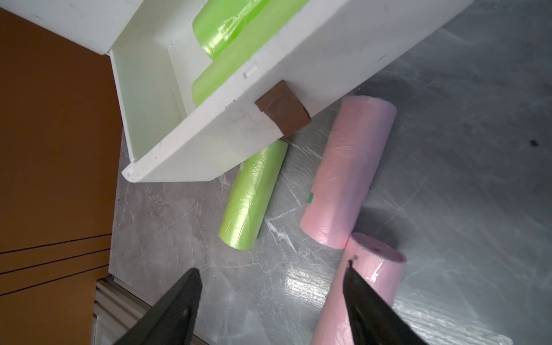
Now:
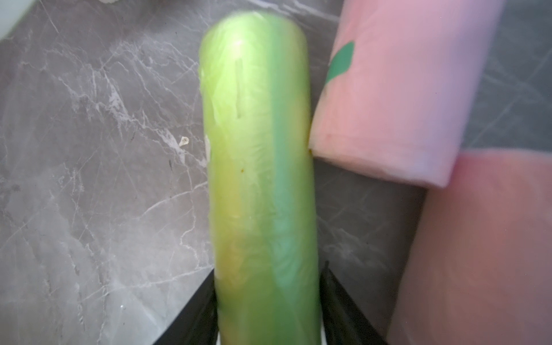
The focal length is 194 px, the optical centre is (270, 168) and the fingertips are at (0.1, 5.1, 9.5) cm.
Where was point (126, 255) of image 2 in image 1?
[219, 250]
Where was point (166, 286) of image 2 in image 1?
[237, 269]
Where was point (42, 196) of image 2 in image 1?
[180, 212]
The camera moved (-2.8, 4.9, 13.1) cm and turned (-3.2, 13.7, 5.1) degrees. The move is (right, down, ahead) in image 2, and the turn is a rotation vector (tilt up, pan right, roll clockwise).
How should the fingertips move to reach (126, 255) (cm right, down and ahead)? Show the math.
In image 1: (219, 250)
Lens distortion: small
Without the rotation = (219, 250) rotated by (3.2, -13.7, -5.1) degrees = (175, 251)
Disparity in x = 175 − 126 = 49 px
Pixels from centre = 175 − 270 = -95 px
Depth = (focal length × move right − pixels from centre × move ahead) / disparity = (194 × (-2.8) − (-95) × 13.1) / 49 = (-543.2 − (-1244.5)) / 49 = 701.3 / 49 = 14.3 cm
Right of the camera ≈ -10.6 cm
Down from the camera ≈ 5.9 cm
From the fingertips = (right, down, depth) − fingertips = (-10.6, 5.9, 14.3) − (0.1, 5.1, 9.5) = (-10.7, 0.8, 4.8) cm
Would closing now pinch that exact spot? no
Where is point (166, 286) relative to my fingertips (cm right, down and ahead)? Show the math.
In image 1: (237, 269)
Lens distortion: small
Without the rotation = (237, 269) rotated by (3.2, -13.7, -5.1) degrees = (197, 266)
Disparity in x = 197 − 166 = 31 px
Pixels from centre = 197 − 270 = -73 px
Depth = (focal length × move right − pixels from centre × move ahead) / disparity = (194 × (-2.8) − (-73) × 13.1) / 31 = (-543.2 − (-956.3)) / 31 = 413.1 / 31 = 13.3 cm
Right of the camera ≈ -7.1 cm
Down from the camera ≈ 7.6 cm
From the fingertips = (right, down, depth) − fingertips = (-7.1, 7.6, 13.3) − (0.1, 5.1, 9.5) = (-7.2, 2.5, 3.8) cm
Would closing now pinch that exact spot? no
